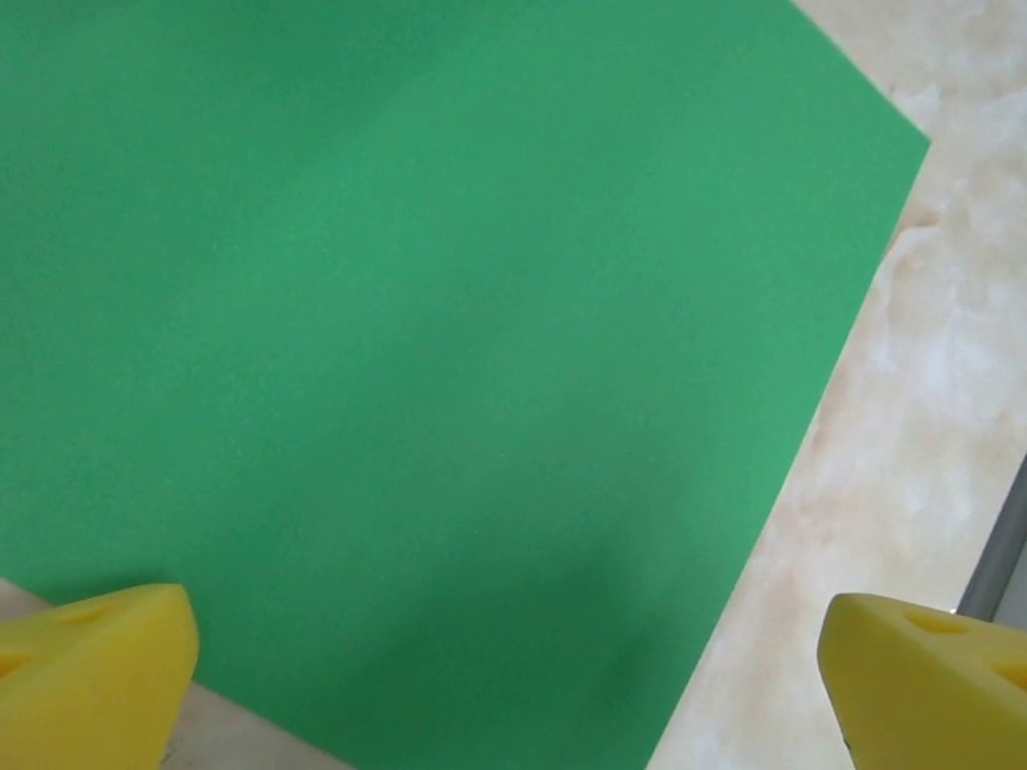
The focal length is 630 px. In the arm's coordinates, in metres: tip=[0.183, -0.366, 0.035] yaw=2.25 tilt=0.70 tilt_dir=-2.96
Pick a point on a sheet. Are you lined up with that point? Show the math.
Sheet: pixel (401, 353)
Spot straight below the gripper: (466, 599)
Error right in the image ≈ -0.013 m
Error up in the image ≈ 0.043 m
Image right, in the arm's axes = (cos(yaw), sin(yaw)) = (cos(2.25), sin(2.25)) = (-0.628, 0.778)
Image up, in the arm's axes = (-sin(yaw), cos(yaw)) = (-0.778, -0.628)
Move = error right * image right + error up * image up = -0.013 * (-0.628, 0.778) + 0.043 * (-0.778, -0.628) = (-0.025, -0.037) m
Goal = tip + move = (0.183, -0.366) + (-0.025, -0.037) = (0.158, -0.403) m
Length of the move = sqrt((-0.025)^2 + (-0.037)^2) = 0.045 m
Lined up (within 0.02 m)? 0.045 >= 0.02, so no
